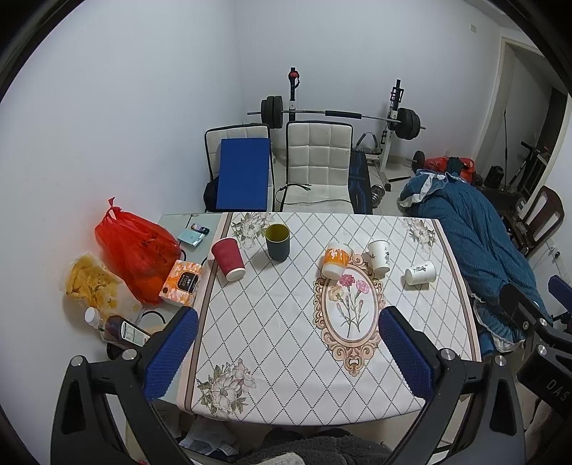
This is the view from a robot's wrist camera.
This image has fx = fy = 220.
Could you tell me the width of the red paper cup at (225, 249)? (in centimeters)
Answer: 7.1 centimeters.
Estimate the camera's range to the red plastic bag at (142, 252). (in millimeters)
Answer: 529 millimeters.
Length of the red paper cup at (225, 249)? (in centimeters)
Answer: 12.5 centimeters.
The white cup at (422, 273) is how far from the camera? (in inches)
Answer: 21.9 inches.
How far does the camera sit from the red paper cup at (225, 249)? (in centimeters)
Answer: 61.1 centimeters.
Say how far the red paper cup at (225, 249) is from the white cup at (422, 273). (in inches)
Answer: 22.9 inches.
